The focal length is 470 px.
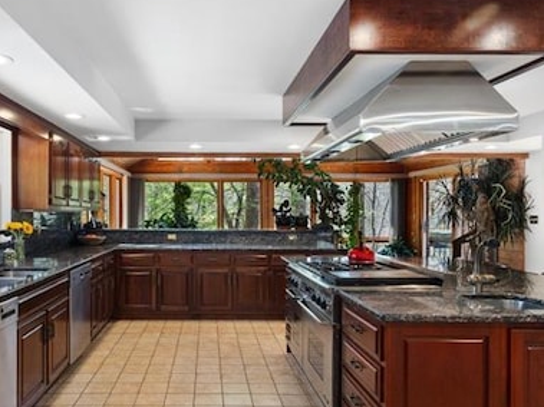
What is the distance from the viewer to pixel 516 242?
21.6 feet

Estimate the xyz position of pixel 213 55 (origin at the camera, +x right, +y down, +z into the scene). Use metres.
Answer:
(-0.44, -1.08, 3.40)

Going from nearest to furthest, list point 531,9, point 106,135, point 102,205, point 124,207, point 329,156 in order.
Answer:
point 531,9 < point 329,156 < point 106,135 < point 102,205 < point 124,207

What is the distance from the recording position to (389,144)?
436 centimetres

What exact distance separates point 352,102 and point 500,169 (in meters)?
4.09

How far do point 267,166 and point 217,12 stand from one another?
3342 millimetres

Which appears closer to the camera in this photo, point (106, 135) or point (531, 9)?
point (531, 9)

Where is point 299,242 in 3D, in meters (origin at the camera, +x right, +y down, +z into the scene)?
(0.34, 0.53, 6.26)

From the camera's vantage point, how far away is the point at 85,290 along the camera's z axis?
160 inches

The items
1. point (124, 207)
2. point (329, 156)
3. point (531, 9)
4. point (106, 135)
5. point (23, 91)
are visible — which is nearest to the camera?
point (531, 9)

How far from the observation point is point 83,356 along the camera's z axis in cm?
405

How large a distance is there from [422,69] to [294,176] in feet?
9.47

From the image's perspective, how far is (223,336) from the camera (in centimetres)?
495

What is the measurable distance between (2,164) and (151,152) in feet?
7.51

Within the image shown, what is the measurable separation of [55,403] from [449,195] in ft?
19.5

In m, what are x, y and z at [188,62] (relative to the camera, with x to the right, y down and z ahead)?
(-0.64, -1.08, 3.54)

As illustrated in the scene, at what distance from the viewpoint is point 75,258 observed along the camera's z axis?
13.7 feet

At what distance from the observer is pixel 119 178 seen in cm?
931

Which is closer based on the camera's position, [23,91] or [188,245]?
[23,91]

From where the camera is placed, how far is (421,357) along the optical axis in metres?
2.11

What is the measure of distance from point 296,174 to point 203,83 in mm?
1880

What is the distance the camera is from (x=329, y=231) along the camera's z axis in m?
6.35
